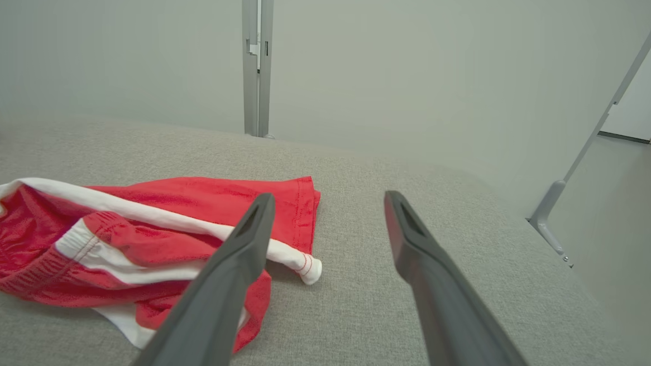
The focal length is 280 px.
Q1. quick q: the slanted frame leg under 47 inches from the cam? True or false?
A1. true

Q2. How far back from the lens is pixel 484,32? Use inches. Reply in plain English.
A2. It's roughly 27.0 inches from the lens.

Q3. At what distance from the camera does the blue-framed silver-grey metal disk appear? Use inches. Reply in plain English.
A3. I can't find the blue-framed silver-grey metal disk in this picture.

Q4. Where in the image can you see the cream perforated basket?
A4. There isn't a cream perforated basket in this view.

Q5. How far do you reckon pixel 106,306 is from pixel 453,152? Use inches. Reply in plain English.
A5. Approximately 34.9 inches.

